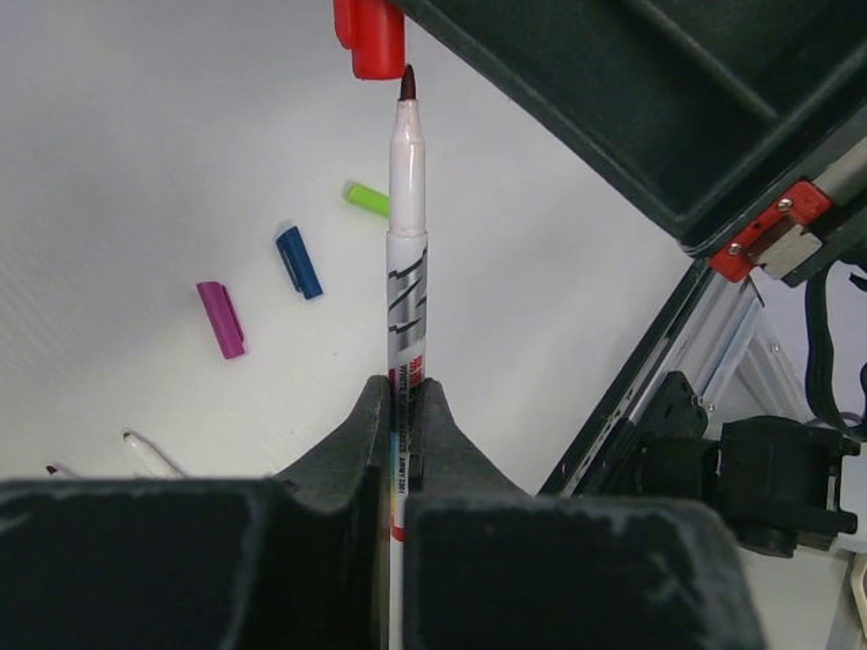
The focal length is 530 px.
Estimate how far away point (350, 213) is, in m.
0.331
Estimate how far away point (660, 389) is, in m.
0.476
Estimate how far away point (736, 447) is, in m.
0.372
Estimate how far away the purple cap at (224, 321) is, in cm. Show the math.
Real size ≈ 4.0 cm
Edge pixels: (209, 282), (237, 355)
Size in the image = √((237 - 209)² + (355 - 282)²) = 78 px
Depth = focal length · real size / size in the image = 530 · 4.0 / 78 = 27.2 cm
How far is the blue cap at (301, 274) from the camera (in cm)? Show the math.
Real size ≈ 4.0 cm
Edge pixels: (285, 232), (311, 299)
Size in the image = √((311 - 285)² + (299 - 232)²) = 72 px
Depth = focal length · real size / size in the image = 530 · 4.0 / 72 = 29.4 cm
